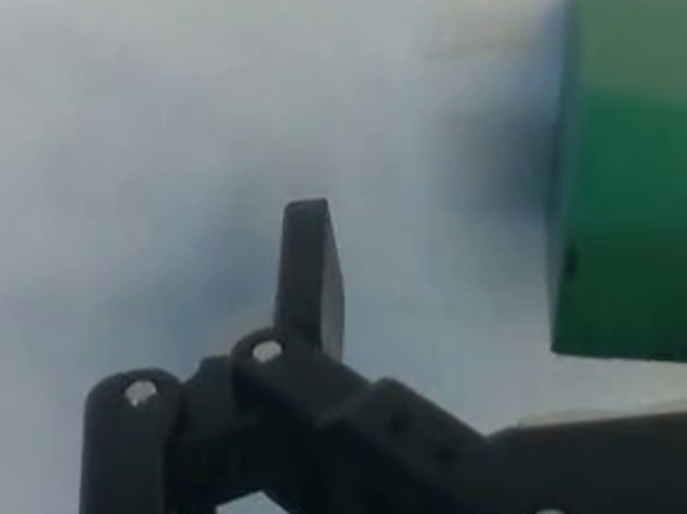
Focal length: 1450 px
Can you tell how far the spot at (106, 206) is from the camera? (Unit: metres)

0.302 metres

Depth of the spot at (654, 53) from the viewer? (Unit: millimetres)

230 millimetres

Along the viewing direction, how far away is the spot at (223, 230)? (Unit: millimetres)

302 millimetres

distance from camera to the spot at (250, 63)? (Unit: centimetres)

28.4 centimetres

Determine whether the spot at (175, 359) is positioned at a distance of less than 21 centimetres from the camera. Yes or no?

no

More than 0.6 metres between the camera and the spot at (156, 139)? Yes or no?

no

